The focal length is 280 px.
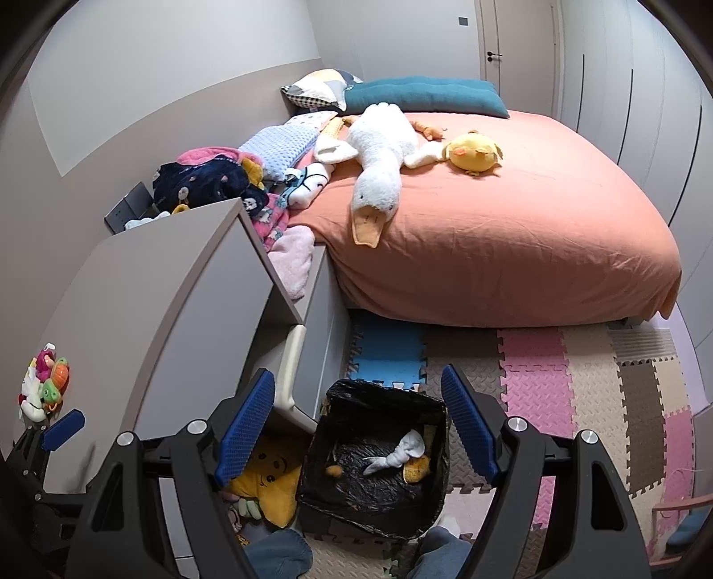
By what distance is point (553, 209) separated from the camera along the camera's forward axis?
675 mm

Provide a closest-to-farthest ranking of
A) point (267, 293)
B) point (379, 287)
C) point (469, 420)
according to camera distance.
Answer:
point (469, 420) < point (267, 293) < point (379, 287)

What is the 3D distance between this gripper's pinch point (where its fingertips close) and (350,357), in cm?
89.5

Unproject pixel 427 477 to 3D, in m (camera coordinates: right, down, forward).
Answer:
(0.202, 0.520, 0.662)

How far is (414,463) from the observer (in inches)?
27.31

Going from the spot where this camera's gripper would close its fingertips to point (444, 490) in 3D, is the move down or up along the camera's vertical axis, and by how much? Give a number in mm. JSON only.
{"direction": "down", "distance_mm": 399}

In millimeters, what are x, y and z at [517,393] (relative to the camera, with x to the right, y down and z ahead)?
(553, 325, 795)

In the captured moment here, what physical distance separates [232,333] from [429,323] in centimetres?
74.5

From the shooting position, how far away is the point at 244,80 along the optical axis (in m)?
0.94

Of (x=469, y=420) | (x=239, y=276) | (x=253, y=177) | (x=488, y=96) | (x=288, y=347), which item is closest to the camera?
(x=469, y=420)

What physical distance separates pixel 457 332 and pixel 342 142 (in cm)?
85.5

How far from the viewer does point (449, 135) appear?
42.98 inches

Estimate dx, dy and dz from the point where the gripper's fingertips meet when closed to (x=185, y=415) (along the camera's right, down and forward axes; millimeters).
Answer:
(-200, 96, 119)

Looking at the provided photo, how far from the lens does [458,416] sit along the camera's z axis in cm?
9.4

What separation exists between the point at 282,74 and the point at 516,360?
80.54 inches

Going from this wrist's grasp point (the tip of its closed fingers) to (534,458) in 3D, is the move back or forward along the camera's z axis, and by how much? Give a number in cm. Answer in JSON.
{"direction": "back", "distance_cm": 7.3}

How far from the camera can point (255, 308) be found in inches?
16.70

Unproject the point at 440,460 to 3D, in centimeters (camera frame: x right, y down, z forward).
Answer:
(20.9, 40.8, 58.8)

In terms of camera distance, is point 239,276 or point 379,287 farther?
point 379,287

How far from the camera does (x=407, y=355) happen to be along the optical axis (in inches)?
38.66

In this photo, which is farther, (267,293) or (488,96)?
(488,96)

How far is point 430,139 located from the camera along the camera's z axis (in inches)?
42.58

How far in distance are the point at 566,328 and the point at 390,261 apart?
81.7 cm

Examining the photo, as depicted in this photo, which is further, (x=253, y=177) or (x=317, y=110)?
(x=317, y=110)

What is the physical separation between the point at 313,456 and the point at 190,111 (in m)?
1.21

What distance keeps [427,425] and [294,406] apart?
0.46 m

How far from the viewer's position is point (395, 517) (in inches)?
21.90
